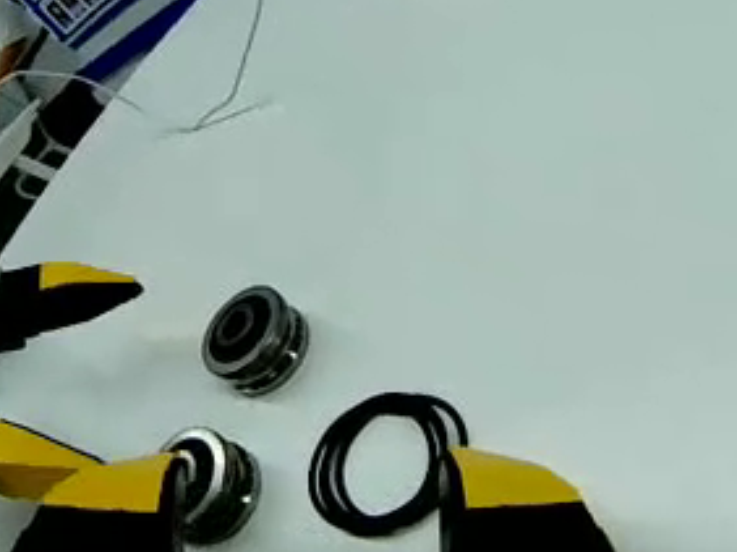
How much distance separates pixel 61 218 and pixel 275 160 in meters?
0.330

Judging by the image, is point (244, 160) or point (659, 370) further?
point (244, 160)

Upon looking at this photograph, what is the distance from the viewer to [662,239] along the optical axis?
15.3 centimetres

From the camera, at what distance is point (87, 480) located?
3.58 inches

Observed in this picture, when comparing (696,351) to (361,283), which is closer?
(696,351)

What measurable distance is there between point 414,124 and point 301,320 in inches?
4.48

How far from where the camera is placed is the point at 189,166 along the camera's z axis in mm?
390

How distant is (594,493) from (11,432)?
0.597 feet

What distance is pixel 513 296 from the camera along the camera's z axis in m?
0.174

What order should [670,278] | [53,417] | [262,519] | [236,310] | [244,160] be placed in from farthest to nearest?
[244,160] > [53,417] > [236,310] > [262,519] > [670,278]

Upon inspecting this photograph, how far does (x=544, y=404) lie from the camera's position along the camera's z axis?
0.147 metres

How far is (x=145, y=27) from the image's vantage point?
111.26 inches

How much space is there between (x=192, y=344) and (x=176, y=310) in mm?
34

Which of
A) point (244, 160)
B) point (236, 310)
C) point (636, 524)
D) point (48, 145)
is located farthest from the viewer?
point (48, 145)

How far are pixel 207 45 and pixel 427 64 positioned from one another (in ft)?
1.345

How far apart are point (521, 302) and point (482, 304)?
0.014 m

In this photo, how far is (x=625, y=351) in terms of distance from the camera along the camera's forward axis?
14.2 centimetres

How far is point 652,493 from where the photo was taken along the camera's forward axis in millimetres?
116

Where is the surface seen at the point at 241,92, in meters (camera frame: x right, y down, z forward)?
(-0.103, -0.148, 0.424)

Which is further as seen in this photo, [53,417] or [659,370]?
[53,417]

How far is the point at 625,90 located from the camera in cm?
19.5

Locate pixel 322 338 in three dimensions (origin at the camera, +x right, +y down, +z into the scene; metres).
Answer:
(-0.017, 0.024, 0.210)

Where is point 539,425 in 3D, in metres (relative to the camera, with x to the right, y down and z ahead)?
(0.047, 0.042, 0.144)
